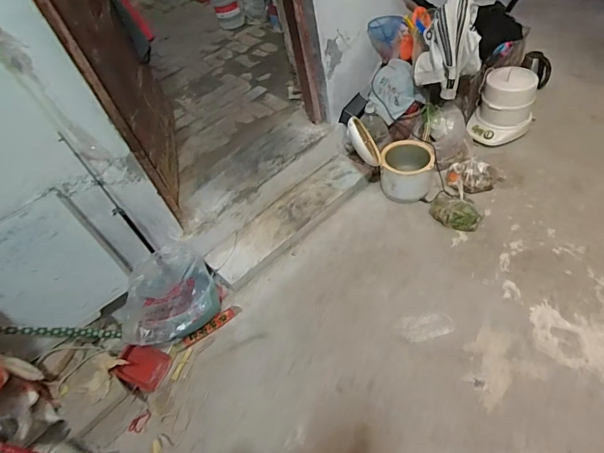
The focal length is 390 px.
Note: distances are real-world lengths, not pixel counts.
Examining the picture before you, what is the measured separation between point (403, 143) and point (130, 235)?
1.356m

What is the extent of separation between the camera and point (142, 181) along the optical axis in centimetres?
162.9

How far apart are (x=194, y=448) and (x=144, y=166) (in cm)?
112.5

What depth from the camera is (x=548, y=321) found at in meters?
1.475

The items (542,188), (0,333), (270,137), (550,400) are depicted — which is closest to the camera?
(550,400)

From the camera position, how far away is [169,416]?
1.612m

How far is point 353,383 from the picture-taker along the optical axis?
1497 mm

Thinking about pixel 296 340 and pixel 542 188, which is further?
pixel 542 188

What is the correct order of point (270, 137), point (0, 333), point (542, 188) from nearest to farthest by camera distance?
point (0, 333) < point (542, 188) < point (270, 137)

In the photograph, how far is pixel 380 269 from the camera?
68.31 inches

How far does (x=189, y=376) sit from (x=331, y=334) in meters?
0.633

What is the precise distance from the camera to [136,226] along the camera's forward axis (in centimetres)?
164.1

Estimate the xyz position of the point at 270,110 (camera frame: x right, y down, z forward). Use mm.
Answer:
(-193, -721, 2472)

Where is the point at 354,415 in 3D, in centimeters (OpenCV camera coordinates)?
(19.5, 69.7, 143.5)

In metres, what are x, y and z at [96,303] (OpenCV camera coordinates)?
(-0.857, 0.322, 1.719)

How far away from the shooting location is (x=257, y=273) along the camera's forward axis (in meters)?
1.910

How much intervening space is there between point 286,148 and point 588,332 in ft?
5.316

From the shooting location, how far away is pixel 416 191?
196.3cm

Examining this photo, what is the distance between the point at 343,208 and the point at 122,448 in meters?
1.426

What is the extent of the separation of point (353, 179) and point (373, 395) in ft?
3.618

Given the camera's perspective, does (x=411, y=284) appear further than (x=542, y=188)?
No

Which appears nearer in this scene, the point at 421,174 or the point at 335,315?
the point at 335,315

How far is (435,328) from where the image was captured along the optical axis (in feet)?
5.088
